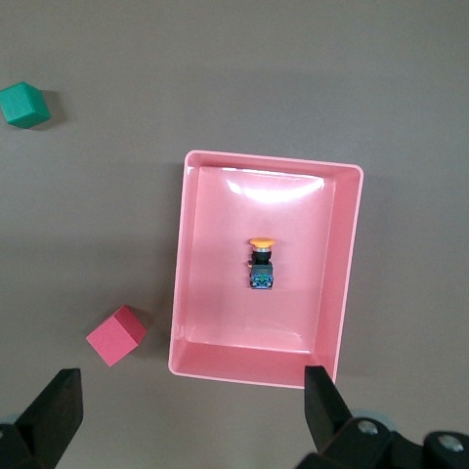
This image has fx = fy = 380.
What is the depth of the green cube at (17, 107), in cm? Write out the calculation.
Actual span ≈ 6.5 cm
Edge pixels: (3, 113), (43, 97)
Apparent span = sqrt((43 - 3)^2 + (113 - 97)^2) = 43 px
Distance from the camera = focal length * actual span / apparent span = 380 * 6.5 / 43 = 57.4 cm
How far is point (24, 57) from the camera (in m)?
0.601
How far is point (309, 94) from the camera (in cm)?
58.6
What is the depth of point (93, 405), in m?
0.664
